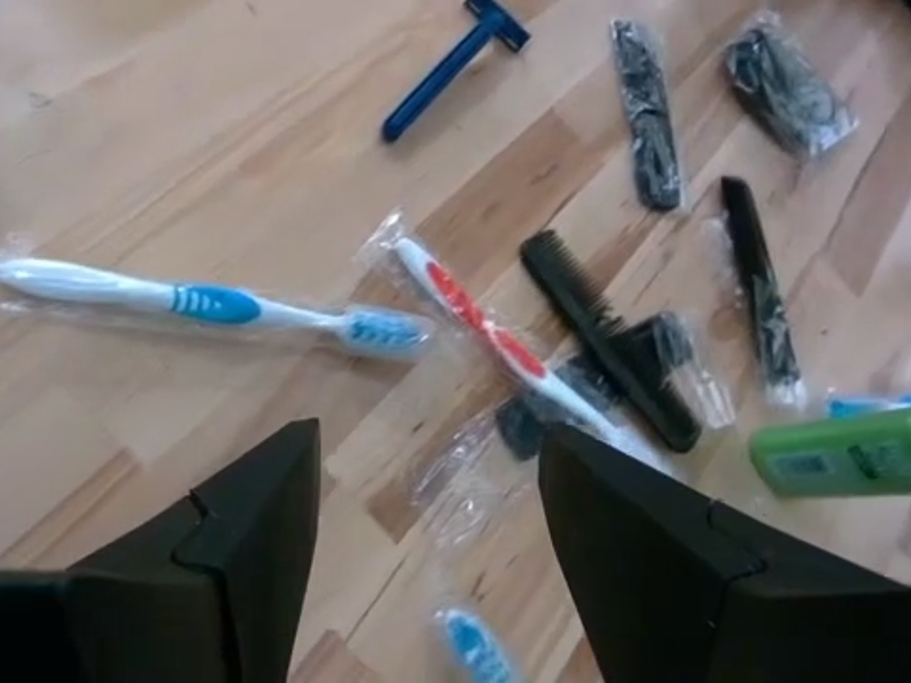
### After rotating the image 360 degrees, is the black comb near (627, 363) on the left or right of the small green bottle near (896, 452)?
left

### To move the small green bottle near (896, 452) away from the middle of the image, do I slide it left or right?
right

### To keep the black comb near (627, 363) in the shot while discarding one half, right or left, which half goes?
left

